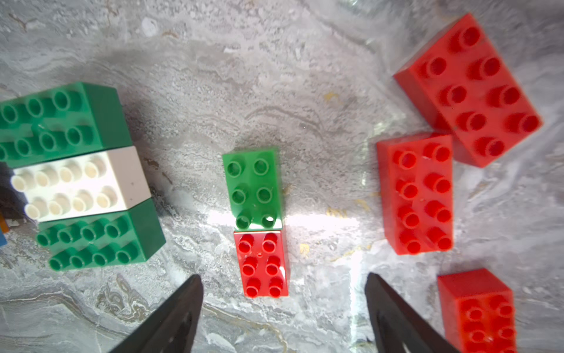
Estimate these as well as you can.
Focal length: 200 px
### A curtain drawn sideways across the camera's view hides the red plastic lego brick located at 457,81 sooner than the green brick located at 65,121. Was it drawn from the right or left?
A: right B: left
A

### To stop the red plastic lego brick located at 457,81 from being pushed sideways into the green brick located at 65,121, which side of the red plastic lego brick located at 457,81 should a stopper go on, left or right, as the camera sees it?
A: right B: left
B

